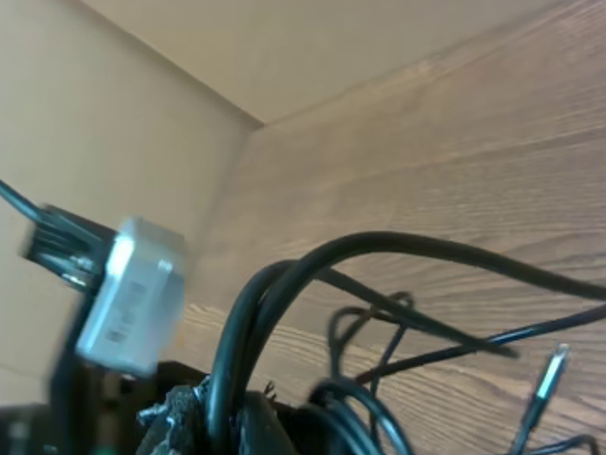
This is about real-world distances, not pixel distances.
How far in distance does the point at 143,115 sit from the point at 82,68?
13.8cm

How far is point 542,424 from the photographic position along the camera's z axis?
39.1 centimetres

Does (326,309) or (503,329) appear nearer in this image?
(503,329)

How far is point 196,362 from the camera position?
32.79 inches

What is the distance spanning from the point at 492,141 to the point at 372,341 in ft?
0.75

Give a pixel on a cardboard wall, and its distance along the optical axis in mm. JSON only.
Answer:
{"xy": [39, 72], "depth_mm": 896}

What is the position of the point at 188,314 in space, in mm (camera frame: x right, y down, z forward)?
(-206, 156, 948)

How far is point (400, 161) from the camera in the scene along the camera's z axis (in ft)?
2.14

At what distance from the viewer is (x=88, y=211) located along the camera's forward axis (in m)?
0.95

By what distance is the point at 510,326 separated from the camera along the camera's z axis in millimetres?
444

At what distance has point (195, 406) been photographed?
0.08 metres

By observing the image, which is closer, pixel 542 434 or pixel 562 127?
pixel 542 434

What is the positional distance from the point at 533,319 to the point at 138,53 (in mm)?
836

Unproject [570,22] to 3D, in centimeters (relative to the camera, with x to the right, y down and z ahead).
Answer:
(25.1, -19.5, 54.2)

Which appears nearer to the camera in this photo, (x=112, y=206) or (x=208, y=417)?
(x=208, y=417)

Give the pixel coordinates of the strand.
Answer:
[271, 296]

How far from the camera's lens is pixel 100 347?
0.15 m

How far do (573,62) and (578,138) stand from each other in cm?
8.7

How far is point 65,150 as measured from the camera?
0.92m
